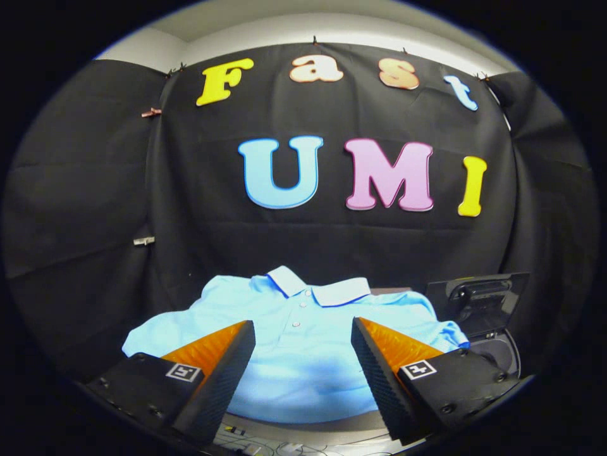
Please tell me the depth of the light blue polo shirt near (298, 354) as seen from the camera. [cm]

18.3 cm

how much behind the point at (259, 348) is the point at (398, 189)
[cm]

55.9 cm

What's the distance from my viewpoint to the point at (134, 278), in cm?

68.4 cm

